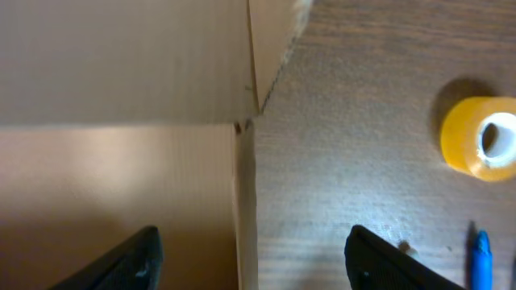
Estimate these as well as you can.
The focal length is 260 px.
Determine the displacement, expressed in the gripper frame, that brings the fingertips to the yellow tape roll.
=> Move 14.3 cm to the right, 1.1 cm up and 8.5 cm forward.
Is the gripper going to be short of the brown cardboard sheet at <97, 182> even after moving 12 cm in the direction it points? True or false?
=> False
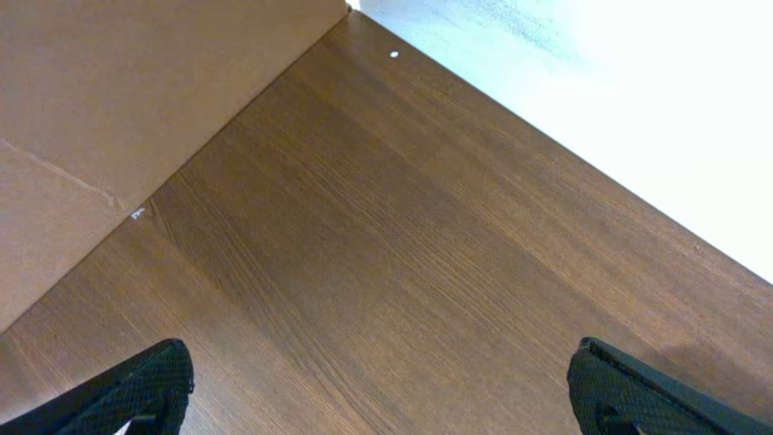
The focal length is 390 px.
Determine the displacement, expressed in the gripper frame, that brings the fingertips to the brown cardboard sheet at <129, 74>.
=> Move 26.1 cm to the left, 3.1 cm up and 34.5 cm forward.
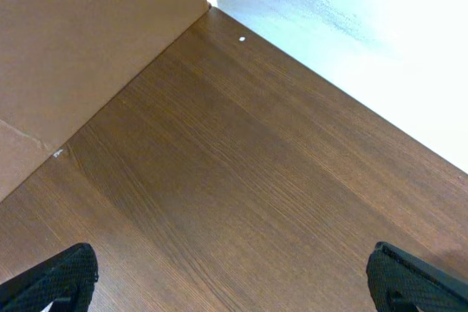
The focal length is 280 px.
Determine the displacement, expressed in the gripper frame, that brings the fingertips to the brown cardboard sheet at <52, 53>.
=> Move 26.1 cm to the left, 3.1 cm up and 34.5 cm forward.
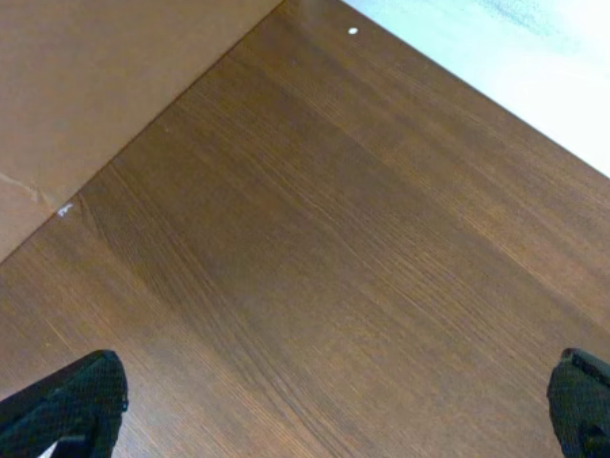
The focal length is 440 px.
Determine the displacement, expressed in the gripper frame, that brings the fingertips to the brown cardboard sheet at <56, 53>.
=> Move 26.1 cm to the left, 3.1 cm up and 34.5 cm forward.
